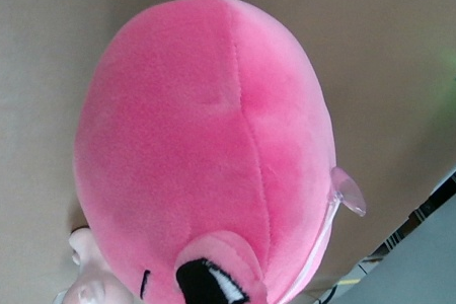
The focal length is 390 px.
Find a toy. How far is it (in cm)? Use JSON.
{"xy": [213, 186], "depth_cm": 16.1}
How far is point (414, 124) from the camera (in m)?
0.67
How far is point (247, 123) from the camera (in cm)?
16.9
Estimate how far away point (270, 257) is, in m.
0.16
